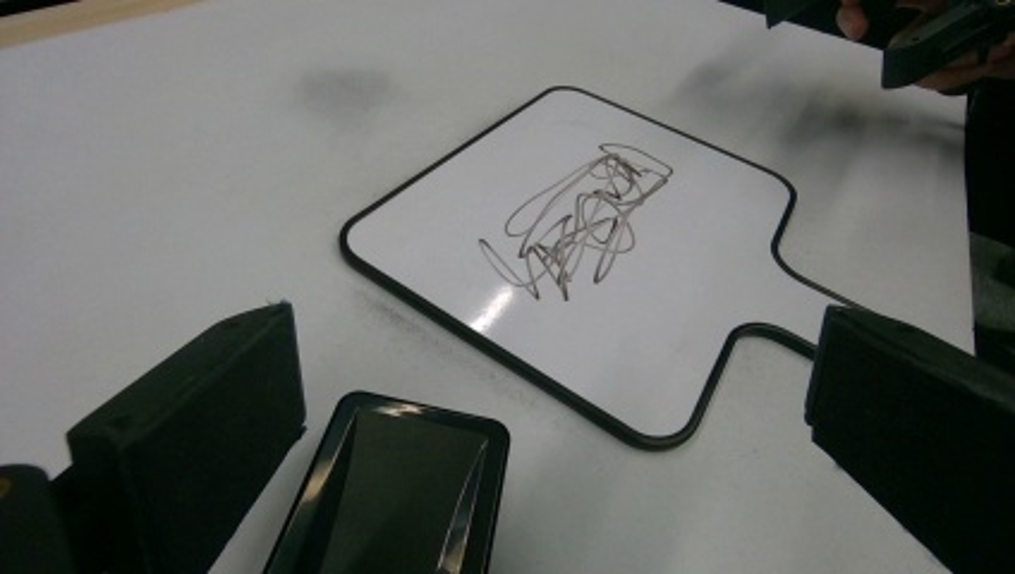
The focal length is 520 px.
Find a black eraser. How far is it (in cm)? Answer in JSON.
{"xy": [389, 496], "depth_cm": 12.7}
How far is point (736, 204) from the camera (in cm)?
27.3
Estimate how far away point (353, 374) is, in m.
0.181
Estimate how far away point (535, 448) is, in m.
0.171
